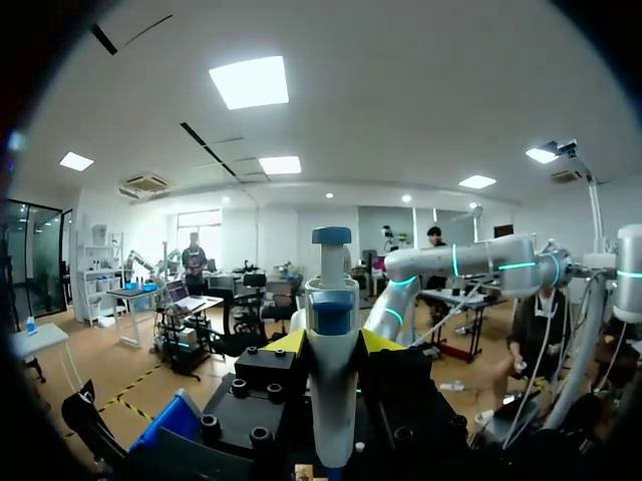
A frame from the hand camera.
Q1. Not the pixel distance, the real one: how far is the surface at (475, 306) from the surface at (183, 181)? Measure in m. Reply in plain English.
A1. Straight line: 4.77 meters.

Q2. Give me the depth of the surface at (475, 306). Measure in m. Reply in plain English.
A2. I'd estimate 1.69 meters.

Q3. Depth order question: does the surface at (183, 181) come after the surface at (348, 211) going away from the camera? Answer yes or no.
A3. No

Q4. Taking the surface at (424, 261) as the reference, how far behind it is the surface at (376, 292) in depth? Measure in m. Reply in plain English.
A4. Roughly 4.53 meters.

Q5. Give me the range from the camera to the surface at (194, 322). Measure in m. Reply in plain English.
A5. 2.38 meters or so.

Q6. Say how far the surface at (376, 292) is from the surface at (194, 322). Measure in m. Reply in plain English.
A6. I'd say 4.10 meters.

Q7. What is the depth value of the surface at (260, 155)? Measure in m. Reply in plain English.
A7. The depth is 2.68 meters.

